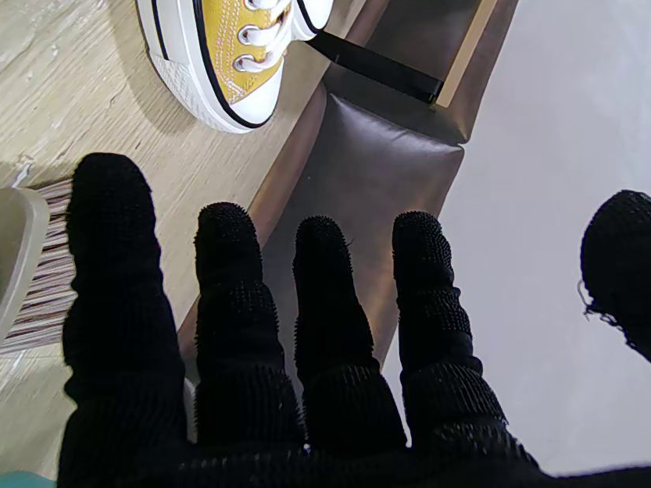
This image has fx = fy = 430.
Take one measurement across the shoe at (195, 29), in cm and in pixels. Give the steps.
Physical size ≈ 7.6 cm
Opposite edges: (142, 29), (291, 29)
Apparent size = 291 - 142 = 149 px
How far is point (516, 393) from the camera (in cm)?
47.7
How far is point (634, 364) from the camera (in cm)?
49.3
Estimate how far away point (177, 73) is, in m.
0.222
